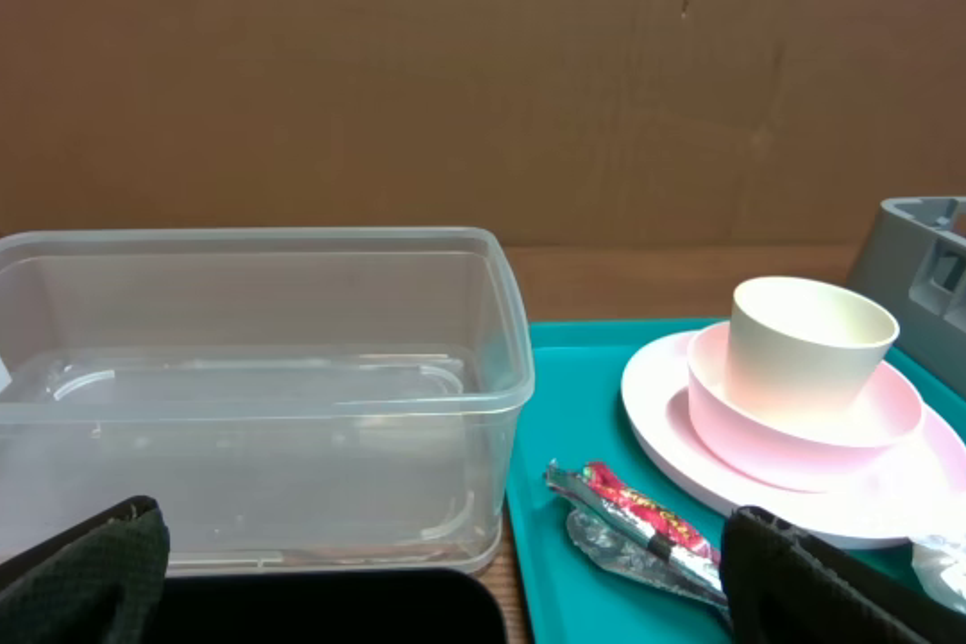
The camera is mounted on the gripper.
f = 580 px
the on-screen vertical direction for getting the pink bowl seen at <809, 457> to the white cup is up
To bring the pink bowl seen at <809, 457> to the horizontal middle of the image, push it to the left.
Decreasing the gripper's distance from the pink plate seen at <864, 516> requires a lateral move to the right.
